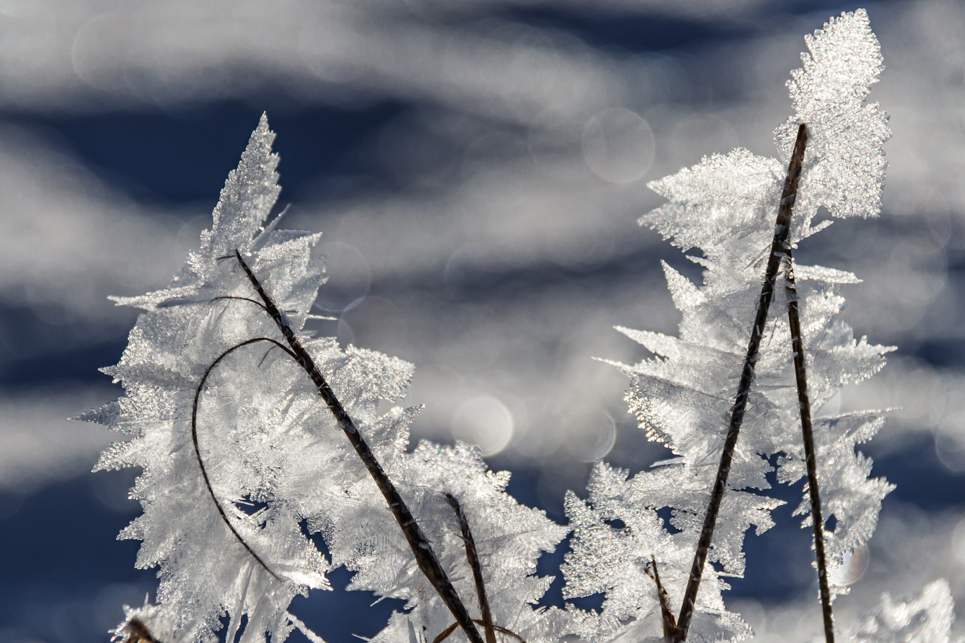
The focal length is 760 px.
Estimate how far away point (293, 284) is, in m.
0.078
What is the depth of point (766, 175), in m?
0.075
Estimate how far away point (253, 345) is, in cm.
7.7
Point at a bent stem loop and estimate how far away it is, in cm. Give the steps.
Location: (199, 451)
Edge pixels: (226, 297), (272, 577)
Apparent size = sqrt((272 - 226)**2 + (577 - 297)**2) = 284 px
Actual size ~ 2.8 cm
Depth = focal length * actual size / apparent size = 760 * 2.8 / 284 = 7.5 cm
